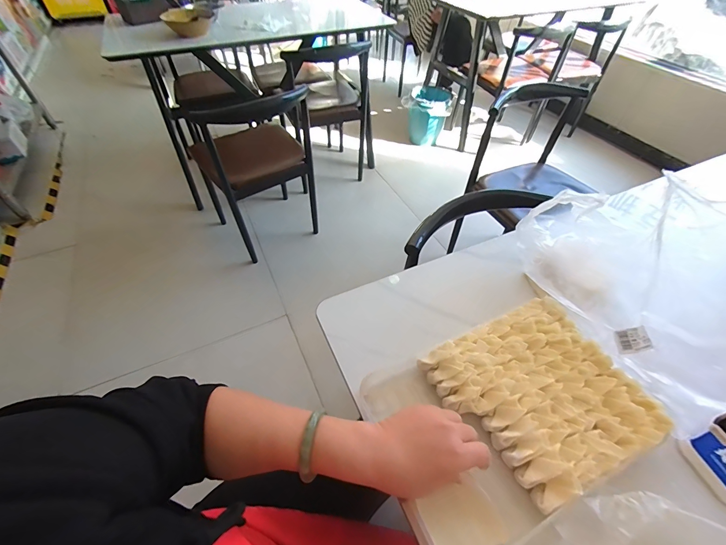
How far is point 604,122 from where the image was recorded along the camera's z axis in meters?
2.070

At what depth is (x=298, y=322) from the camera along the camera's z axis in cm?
128.4

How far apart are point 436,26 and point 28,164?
7.621 feet

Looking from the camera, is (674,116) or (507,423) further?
(674,116)

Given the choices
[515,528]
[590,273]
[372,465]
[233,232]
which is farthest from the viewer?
[233,232]

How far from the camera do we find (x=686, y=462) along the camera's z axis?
1.248ft

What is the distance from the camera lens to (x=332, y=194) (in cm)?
171.8

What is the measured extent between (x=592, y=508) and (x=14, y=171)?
7.792ft

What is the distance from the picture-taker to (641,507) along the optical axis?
313mm

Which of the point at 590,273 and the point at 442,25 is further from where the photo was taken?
the point at 442,25

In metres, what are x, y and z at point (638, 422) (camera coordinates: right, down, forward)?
(0.297, 0.162, 0.370)

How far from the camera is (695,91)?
5.946 feet

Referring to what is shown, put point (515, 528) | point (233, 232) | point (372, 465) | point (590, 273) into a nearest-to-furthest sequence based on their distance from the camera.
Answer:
point (372, 465)
point (515, 528)
point (590, 273)
point (233, 232)

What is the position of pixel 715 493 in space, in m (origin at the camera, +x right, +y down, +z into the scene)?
(0.368, 0.231, 0.360)

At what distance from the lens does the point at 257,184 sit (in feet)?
4.027

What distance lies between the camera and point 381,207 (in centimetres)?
182.0

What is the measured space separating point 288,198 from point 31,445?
5.178 ft

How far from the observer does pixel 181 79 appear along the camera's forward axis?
1.726 metres

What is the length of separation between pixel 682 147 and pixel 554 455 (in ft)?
8.270

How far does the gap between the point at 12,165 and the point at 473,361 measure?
2261 millimetres

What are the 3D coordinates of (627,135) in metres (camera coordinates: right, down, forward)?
(1.626, -0.850, 2.083)

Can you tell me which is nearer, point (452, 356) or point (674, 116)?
point (452, 356)

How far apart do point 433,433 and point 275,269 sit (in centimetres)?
143.0
